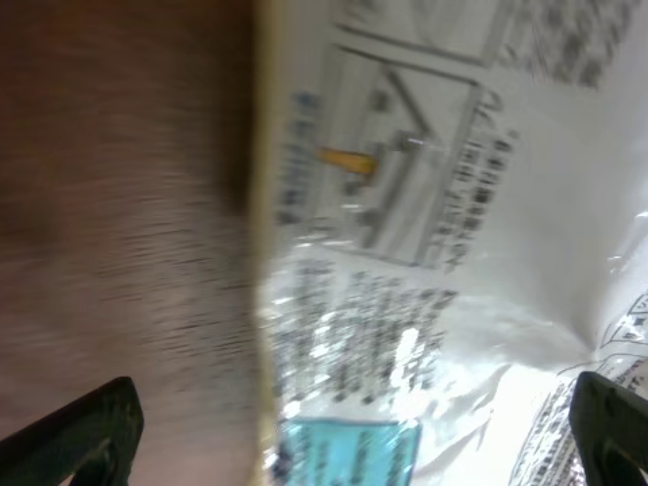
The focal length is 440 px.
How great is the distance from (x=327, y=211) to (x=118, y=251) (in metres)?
0.060

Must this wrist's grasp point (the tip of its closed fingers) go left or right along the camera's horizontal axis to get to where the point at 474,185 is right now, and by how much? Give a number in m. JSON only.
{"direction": "right", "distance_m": 0.029}

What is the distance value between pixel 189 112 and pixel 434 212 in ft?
0.201

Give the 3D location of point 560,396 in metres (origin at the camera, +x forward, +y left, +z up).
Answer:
(0.151, -0.086, -0.055)

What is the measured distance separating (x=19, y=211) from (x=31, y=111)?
3.0 cm

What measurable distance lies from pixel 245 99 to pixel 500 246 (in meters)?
0.073

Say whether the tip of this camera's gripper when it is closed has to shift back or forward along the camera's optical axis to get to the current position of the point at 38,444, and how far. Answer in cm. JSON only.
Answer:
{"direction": "back", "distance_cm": 2.5}

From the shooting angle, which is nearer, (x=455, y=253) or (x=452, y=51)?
(x=452, y=51)

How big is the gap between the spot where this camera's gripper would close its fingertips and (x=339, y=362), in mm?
48

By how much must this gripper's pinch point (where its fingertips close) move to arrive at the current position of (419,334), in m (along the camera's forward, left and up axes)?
(0.038, -0.023, 0.006)

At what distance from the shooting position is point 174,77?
9.5cm

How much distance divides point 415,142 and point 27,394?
0.169 m

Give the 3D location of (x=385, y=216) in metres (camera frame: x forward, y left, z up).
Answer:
(0.109, -0.016, 0.007)

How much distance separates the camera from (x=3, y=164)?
0.357 feet

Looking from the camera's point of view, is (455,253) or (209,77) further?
(455,253)

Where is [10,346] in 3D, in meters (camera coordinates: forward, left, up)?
(0.154, 0.104, -0.034)

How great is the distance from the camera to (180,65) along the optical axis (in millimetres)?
93

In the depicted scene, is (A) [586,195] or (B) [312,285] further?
(B) [312,285]

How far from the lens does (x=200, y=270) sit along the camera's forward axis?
0.127 metres

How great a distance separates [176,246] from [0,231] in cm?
4.5

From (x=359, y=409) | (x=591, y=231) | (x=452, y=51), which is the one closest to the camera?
(x=452, y=51)

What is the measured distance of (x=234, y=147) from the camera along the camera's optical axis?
103 millimetres

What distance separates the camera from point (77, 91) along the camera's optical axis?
9.8 centimetres

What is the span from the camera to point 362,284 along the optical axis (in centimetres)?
12.3

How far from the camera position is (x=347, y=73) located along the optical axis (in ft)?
0.296

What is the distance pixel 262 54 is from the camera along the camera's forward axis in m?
0.090

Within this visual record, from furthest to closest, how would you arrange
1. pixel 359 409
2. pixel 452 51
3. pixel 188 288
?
pixel 359 409 → pixel 188 288 → pixel 452 51
